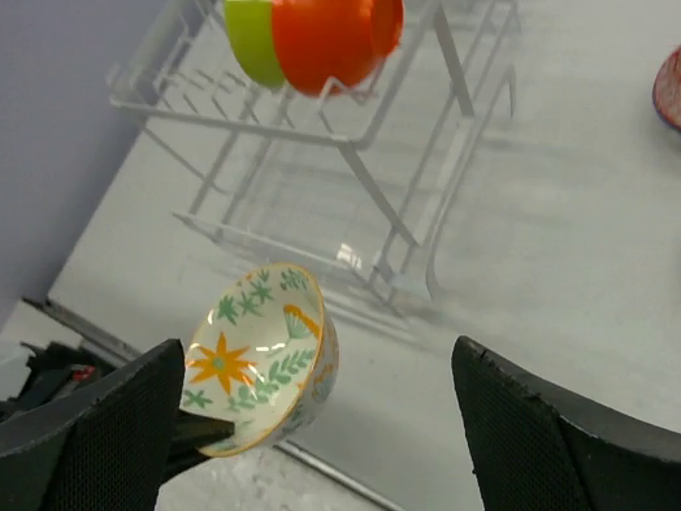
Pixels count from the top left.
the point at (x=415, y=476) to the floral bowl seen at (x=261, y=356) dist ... 234 mm
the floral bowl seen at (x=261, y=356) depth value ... 346 mm
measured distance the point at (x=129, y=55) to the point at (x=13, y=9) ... 192 mm
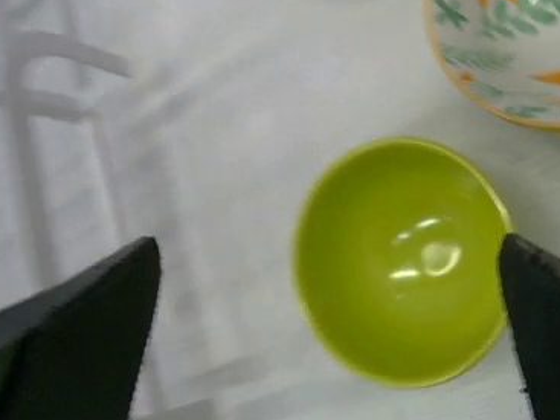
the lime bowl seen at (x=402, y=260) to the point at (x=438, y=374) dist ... 65 mm
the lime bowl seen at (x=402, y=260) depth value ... 303 mm
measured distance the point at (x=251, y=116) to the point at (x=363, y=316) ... 160 mm
